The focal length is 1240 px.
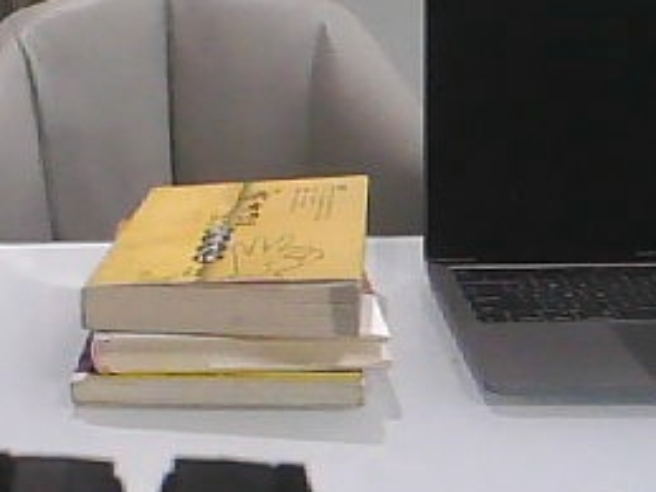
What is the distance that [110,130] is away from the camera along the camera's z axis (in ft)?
3.796

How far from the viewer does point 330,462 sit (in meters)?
0.586

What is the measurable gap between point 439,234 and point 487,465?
276 millimetres

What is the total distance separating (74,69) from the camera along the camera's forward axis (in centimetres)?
113.8

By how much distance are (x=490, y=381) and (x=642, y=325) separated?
12.6cm

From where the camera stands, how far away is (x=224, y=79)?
3.871ft

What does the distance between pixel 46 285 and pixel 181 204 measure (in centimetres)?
11.8

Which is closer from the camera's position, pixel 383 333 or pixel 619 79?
pixel 383 333

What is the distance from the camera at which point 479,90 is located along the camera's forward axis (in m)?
0.829

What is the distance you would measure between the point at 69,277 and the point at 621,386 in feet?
1.211

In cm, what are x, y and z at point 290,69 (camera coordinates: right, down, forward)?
(-3.6, -16.5, 117.4)

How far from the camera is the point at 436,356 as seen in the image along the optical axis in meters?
0.711

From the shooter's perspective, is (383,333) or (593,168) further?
(593,168)

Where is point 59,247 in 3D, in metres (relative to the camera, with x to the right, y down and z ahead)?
(-0.197, 0.001, 0.900)

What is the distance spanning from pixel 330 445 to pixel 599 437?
5.01 inches

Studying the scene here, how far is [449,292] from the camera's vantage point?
2.579 ft

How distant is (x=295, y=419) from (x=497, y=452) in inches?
3.91

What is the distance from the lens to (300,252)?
670 millimetres

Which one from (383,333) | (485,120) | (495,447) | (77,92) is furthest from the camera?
(77,92)

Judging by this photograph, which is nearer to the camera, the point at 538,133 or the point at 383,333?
the point at 383,333

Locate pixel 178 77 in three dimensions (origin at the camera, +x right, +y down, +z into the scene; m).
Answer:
(-0.143, -0.162, 1.187)

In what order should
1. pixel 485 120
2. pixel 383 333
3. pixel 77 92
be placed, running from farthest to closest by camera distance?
1. pixel 77 92
2. pixel 485 120
3. pixel 383 333

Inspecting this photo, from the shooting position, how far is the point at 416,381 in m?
0.677
